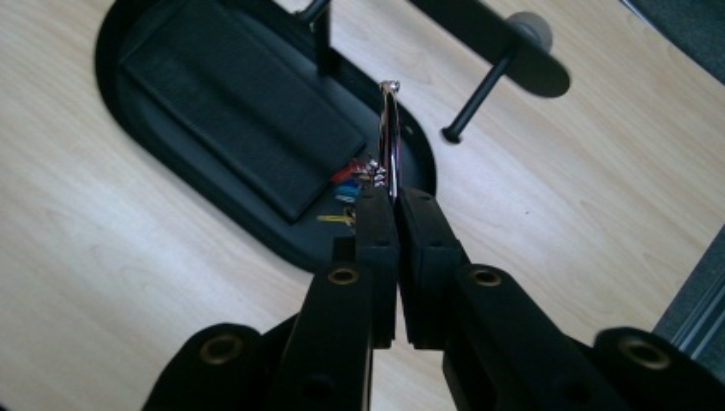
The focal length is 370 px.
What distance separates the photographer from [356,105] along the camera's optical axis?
0.32 metres

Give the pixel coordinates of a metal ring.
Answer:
(390,137)

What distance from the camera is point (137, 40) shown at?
0.29 metres

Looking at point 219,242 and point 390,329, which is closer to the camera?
point 390,329

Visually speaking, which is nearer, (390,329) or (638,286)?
(390,329)

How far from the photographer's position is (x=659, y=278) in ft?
1.10

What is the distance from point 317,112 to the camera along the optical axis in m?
0.30

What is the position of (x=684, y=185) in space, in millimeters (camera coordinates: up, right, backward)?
(19, 299, -340)

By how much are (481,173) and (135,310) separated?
0.31m

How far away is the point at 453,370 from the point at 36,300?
0.36 meters

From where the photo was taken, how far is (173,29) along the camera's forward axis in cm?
29.0

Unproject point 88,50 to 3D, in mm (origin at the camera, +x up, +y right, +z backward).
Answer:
(130, -227, -306)

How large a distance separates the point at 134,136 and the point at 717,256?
58.46 inches

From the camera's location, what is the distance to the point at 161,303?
0.998 feet

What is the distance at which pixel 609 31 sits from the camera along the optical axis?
1.107 feet

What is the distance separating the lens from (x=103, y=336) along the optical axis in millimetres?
301

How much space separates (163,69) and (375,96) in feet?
0.56

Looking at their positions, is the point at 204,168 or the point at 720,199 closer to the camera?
the point at 204,168
